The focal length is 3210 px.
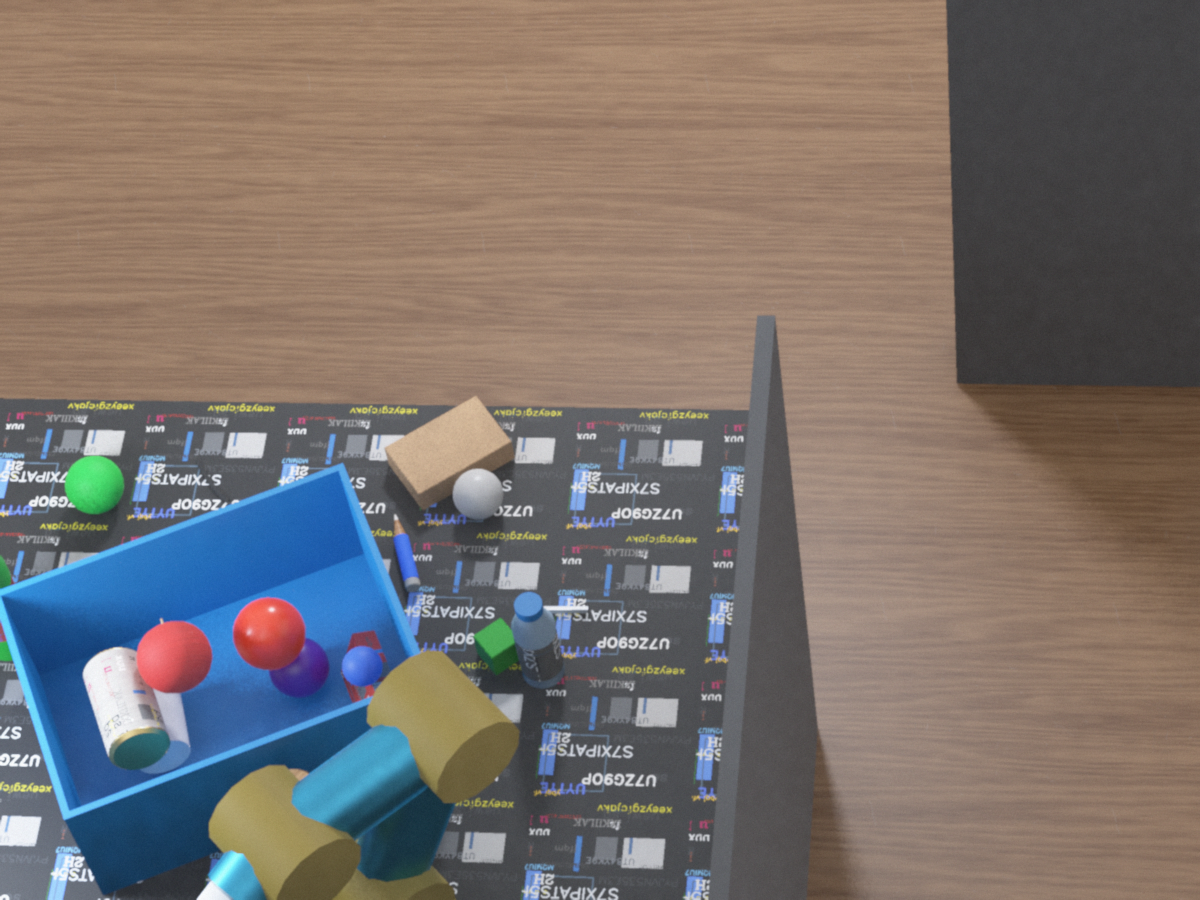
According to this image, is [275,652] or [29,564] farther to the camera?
[29,564]

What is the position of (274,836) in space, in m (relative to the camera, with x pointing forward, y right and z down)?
(3.070, -0.311, 0.370)

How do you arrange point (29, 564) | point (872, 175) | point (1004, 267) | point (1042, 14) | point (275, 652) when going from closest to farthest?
point (275, 652)
point (29, 564)
point (1042, 14)
point (1004, 267)
point (872, 175)

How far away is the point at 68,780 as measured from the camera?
342.1 centimetres

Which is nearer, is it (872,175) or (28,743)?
(28,743)

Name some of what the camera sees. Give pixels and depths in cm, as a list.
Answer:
- bottle [537, 642]: 341.9 cm
- can [126, 710]: 335.2 cm

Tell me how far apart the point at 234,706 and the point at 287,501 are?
236 mm

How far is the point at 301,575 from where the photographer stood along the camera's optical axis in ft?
11.83

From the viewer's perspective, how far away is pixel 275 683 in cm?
348.7

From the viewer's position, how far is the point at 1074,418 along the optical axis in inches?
178.25

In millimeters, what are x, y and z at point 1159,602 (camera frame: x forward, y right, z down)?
(4342, 757, 206)

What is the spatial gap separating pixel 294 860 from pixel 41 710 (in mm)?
480

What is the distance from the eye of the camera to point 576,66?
5006 mm

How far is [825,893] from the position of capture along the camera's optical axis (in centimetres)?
414.7

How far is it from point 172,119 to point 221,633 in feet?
5.39

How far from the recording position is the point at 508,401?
465.1 centimetres

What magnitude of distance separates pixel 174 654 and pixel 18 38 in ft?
6.81

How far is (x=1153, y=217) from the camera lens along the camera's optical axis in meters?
4.23
